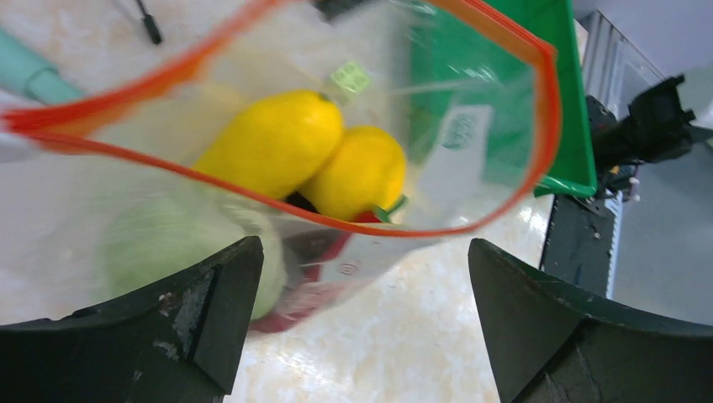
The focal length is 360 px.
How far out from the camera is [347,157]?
0.231 meters

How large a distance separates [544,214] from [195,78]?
441 mm

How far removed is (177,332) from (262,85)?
0.308 meters

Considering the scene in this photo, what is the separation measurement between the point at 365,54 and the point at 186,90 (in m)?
0.199

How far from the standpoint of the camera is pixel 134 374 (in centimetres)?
6.9

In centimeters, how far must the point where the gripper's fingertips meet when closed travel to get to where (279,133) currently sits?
9.8

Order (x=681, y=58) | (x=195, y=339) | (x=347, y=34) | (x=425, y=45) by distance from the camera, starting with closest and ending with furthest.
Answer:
(x=195, y=339)
(x=347, y=34)
(x=425, y=45)
(x=681, y=58)

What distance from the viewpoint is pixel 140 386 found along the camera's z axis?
71mm

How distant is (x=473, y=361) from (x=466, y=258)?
108 mm

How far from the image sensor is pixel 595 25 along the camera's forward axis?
25.97 inches

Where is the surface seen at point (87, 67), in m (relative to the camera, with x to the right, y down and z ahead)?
(-0.222, -0.109, 0.290)

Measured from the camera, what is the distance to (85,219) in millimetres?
266

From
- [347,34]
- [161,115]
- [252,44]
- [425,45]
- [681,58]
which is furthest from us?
[681,58]

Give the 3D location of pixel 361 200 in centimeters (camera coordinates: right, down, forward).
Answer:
(-0.1, -0.1, 23.1)

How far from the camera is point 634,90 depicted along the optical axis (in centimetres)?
66.1

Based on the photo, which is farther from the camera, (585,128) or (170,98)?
(585,128)

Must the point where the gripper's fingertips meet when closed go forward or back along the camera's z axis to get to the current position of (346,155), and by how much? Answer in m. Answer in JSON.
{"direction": "forward", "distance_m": 0.082}

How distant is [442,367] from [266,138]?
28.7cm

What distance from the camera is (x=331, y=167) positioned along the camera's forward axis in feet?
0.759

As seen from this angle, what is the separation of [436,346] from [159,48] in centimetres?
38.3

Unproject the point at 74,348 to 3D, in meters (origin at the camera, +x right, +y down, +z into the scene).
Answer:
(-0.044, 0.023, 0.055)

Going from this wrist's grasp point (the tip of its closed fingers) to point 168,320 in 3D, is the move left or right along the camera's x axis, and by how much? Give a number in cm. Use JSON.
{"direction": "left", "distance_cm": 4.3}

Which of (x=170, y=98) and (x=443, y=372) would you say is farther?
(x=443, y=372)

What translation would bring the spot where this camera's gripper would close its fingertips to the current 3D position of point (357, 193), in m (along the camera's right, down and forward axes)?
(-0.003, -0.024, 0.081)

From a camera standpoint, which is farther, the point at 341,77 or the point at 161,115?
the point at 341,77

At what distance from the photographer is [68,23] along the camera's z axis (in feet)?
0.958

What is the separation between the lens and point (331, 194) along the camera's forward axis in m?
0.234
